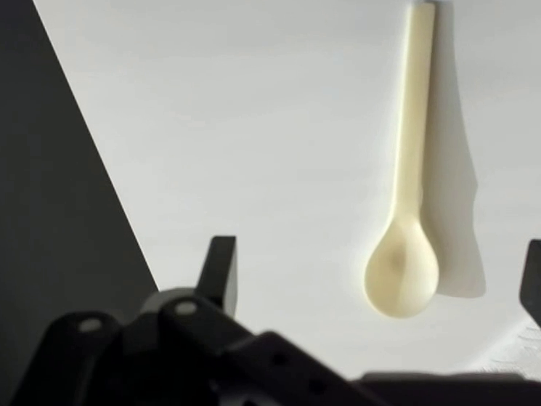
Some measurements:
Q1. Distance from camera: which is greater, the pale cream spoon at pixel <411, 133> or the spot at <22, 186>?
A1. the spot at <22, 186>

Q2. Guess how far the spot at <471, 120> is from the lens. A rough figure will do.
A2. 0.23 m

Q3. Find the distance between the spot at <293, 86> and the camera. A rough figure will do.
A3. 0.23 m

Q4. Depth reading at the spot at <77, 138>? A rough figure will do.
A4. 0.45 m

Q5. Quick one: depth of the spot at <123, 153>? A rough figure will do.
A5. 0.25 m

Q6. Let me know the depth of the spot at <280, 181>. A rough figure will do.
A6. 0.25 m

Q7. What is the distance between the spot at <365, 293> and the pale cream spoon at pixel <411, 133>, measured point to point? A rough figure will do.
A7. 0.08 m

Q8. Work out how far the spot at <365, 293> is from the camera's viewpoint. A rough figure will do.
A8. 0.26 m

